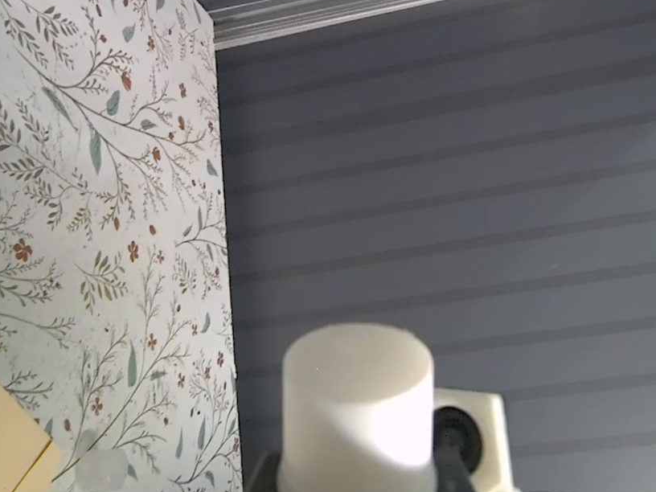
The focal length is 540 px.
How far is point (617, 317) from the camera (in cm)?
62.9
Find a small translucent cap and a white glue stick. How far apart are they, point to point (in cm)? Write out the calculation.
Small translucent cap: pixel (358, 372), depth ≈ 7.7 cm
White glue stick: pixel (358, 473), depth ≈ 7.3 cm
Gap across the image ≈ 1.1 cm
Depth gap = 7.7 - 7.3 = 0.4 cm
Total distance = sqrt(gap across the image^2 + depth gap^2) = sqrt(1.1^2 + 0.4^2) = 1.2 cm
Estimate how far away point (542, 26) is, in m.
0.724
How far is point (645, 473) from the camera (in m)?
0.589
